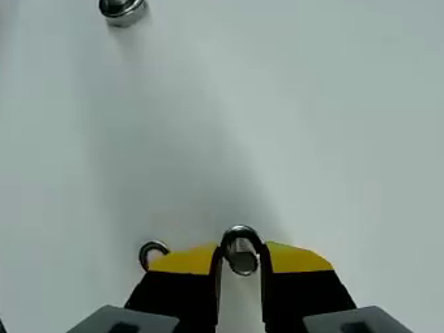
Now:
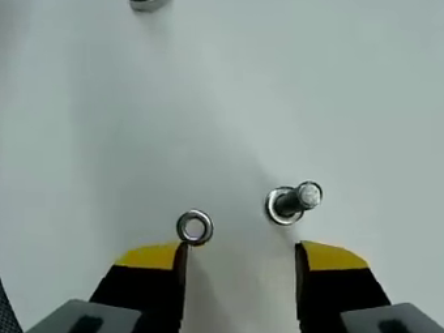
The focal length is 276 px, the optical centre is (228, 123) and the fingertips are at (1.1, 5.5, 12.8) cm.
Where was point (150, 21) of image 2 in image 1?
[127, 36]
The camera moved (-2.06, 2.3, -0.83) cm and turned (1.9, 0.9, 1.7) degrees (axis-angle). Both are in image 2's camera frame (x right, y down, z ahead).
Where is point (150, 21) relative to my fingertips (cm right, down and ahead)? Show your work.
Same point in image 1: (127, 36)
Lens distortion: too large to triangulate
Estimated depth ≈ 19.4 cm
Right of the camera ≈ -5.9 cm
Down from the camera ≈ -7.8 cm
From the fingertips = (right, down, depth) − fingertips = (-5.9, -7.8, 19.4) − (1.1, 5.5, 12.8) = (-7.0, -13.3, 6.6) cm
Between the fingers? no
